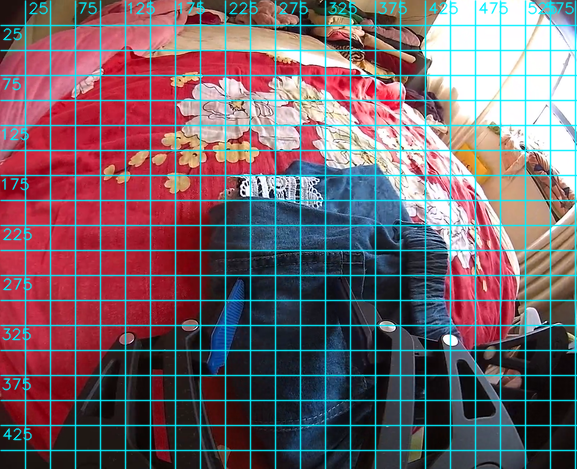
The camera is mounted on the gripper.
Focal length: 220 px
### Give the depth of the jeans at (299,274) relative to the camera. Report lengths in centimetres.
11.3

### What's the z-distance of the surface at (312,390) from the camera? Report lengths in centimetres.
8.4

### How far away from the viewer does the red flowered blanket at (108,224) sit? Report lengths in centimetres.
13.2

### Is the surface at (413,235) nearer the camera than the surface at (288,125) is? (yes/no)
yes

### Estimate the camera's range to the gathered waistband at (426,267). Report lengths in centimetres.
11.8

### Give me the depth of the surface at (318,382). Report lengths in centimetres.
8.6

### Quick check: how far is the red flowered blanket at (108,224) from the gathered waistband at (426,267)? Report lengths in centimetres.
22.9

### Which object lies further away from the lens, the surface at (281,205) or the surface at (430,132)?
surface at (430,132)

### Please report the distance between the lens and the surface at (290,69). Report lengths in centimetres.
34.1

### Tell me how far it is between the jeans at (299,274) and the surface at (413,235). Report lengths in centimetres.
8.4

